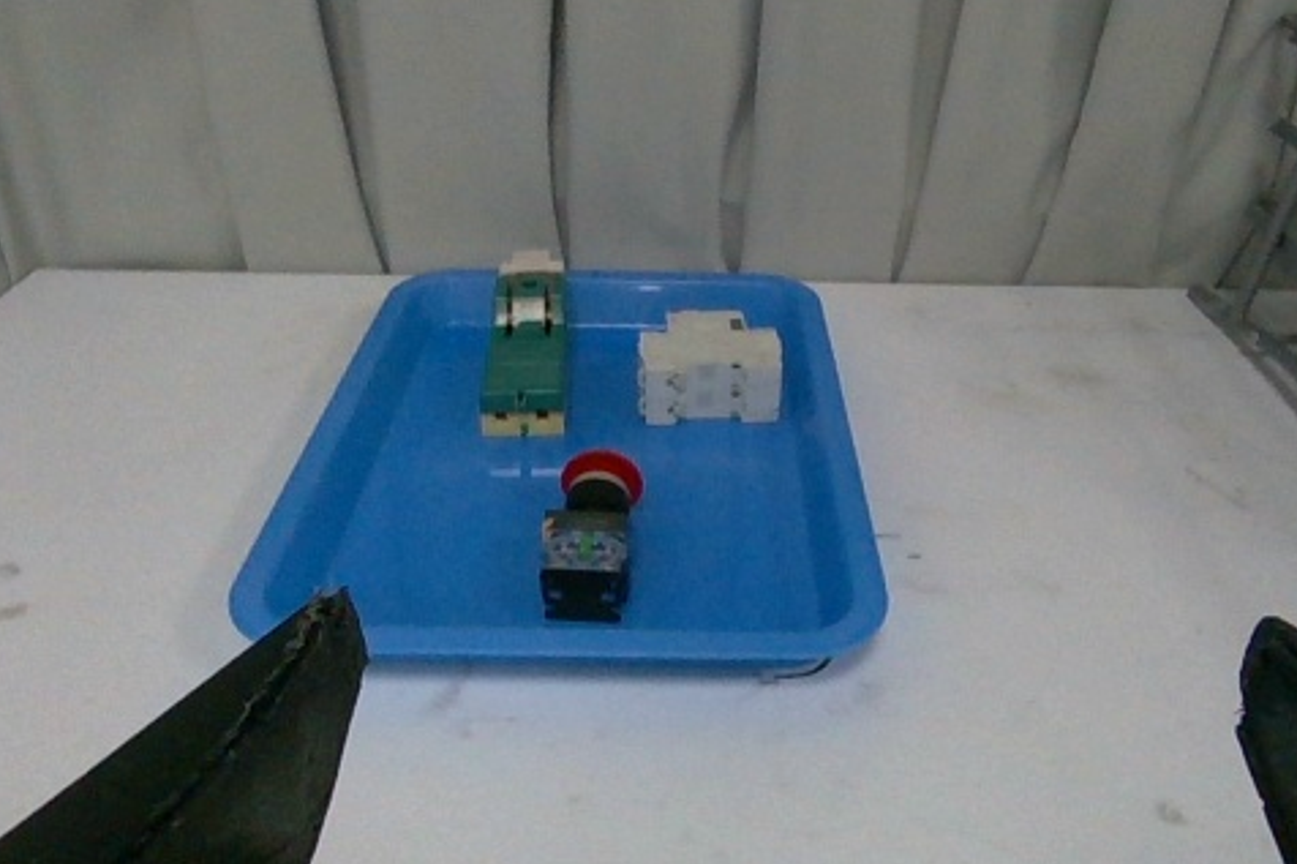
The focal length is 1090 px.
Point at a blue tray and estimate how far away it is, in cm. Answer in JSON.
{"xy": [410, 511], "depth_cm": 52.9}
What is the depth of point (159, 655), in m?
0.44
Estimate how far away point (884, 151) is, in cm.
68.3
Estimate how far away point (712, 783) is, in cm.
39.8
